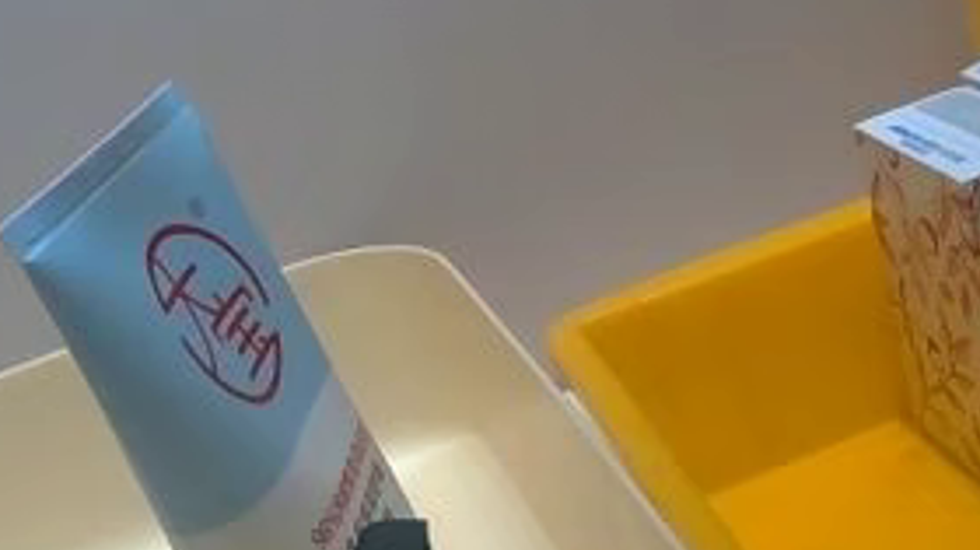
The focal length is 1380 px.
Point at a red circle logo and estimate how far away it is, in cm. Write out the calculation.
Location: (204, 282)
Endpoints: (171, 224), (270, 397)
Size in the image = √((270 - 171)² + (397 - 224)²) = 199 px
Real size ≈ 3.8 cm
Depth = focal length × real size / size in the image = 1380 × 3.8 / 199 = 26.4 cm
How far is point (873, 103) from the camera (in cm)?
52.9
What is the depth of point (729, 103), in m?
0.51
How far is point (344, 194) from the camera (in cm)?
46.9
